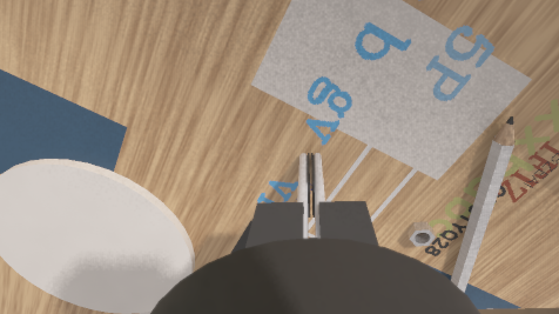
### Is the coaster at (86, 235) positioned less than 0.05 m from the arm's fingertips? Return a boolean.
False

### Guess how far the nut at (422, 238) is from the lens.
0.15 m

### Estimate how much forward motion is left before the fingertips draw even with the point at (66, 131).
0.01 m

